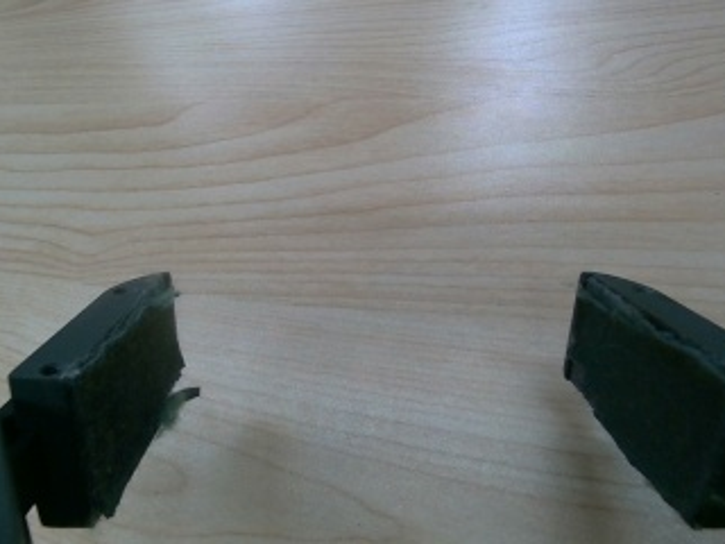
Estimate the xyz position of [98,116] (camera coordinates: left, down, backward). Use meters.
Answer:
(0.106, -0.063, -0.191)

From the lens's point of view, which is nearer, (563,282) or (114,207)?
(563,282)

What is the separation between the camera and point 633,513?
9.6 cm

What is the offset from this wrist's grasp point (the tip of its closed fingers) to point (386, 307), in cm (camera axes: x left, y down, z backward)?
(-0.4, 0.0, -1.4)

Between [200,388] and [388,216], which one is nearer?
[200,388]

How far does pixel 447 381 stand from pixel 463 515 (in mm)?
28

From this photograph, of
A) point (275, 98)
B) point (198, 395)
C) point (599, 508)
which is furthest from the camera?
point (275, 98)

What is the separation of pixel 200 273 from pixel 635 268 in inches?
4.52

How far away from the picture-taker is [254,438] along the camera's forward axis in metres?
0.111

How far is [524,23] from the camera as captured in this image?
19.1 centimetres

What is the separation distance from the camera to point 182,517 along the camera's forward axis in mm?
102

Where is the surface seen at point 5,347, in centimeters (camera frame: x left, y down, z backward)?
(10.0, 2.1, -13.1)

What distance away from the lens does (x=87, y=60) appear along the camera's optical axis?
217mm

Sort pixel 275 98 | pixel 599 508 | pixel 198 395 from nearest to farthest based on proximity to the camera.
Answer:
pixel 599 508, pixel 198 395, pixel 275 98

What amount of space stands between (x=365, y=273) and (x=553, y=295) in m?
0.047

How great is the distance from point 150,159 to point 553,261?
0.136 meters

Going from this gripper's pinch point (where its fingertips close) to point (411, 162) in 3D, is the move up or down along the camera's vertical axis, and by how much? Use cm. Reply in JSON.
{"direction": "up", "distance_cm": 4.3}

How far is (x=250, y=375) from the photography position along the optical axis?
0.391 ft

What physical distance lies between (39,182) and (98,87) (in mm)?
58

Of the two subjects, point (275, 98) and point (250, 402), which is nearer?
point (250, 402)

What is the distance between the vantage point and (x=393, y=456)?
10.5cm

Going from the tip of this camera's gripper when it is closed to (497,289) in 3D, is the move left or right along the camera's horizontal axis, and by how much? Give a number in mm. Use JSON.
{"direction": "right", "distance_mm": 32}

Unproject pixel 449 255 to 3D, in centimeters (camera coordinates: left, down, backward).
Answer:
(-2.3, -0.5, -13.3)

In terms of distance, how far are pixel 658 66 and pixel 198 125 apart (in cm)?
16.0

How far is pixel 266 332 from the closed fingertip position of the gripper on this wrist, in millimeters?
30

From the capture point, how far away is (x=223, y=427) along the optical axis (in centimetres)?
11.3

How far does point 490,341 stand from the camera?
0.118 m
